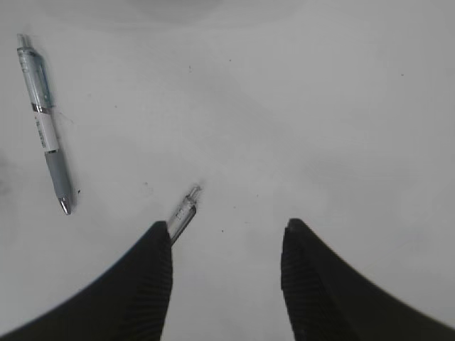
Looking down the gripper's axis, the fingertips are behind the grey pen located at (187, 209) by 15.7 cm.
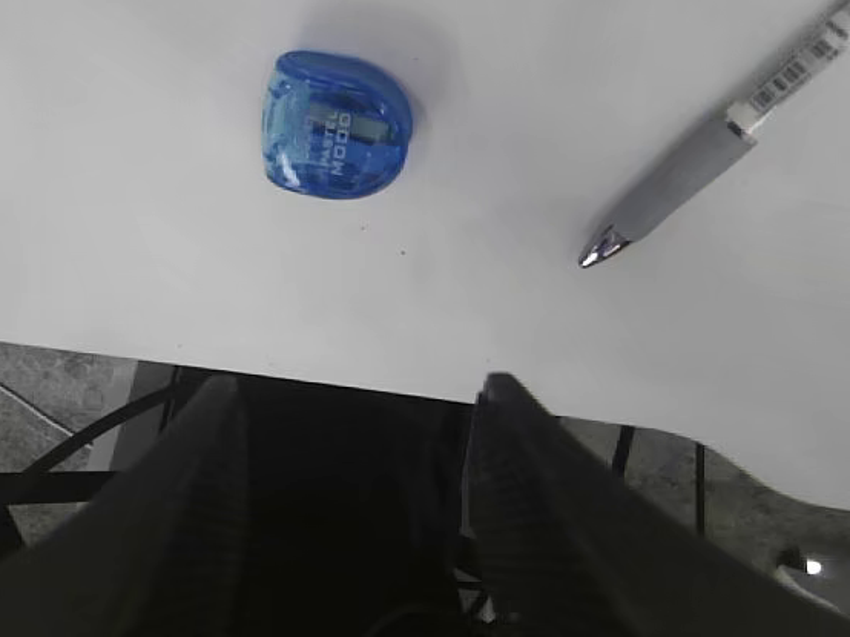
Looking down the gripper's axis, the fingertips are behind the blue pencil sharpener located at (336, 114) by 9.4 cm.
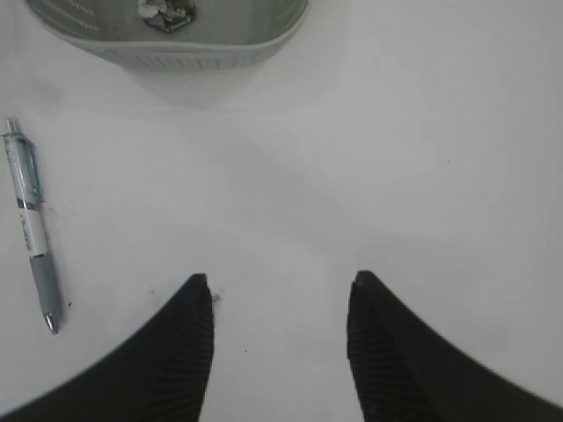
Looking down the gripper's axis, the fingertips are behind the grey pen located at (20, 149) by 18.4 cm.
